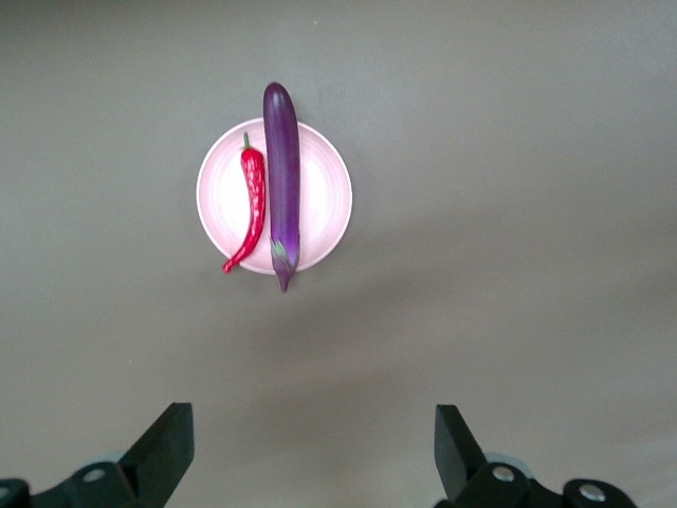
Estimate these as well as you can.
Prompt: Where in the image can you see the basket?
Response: can't see any basket

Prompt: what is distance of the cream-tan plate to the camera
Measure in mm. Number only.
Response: no cream-tan plate in this image

Prompt: Which is further off, the point at 658,368 or the point at 206,31?
Response: point at 658,368

Prompt: the depth at the point at 639,104 (mm)? Number only.
Response: 557

Prompt: Where in the image do you see an eggplant, and how far from the camera (in mm)?
Response: 282,180, 493 millimetres

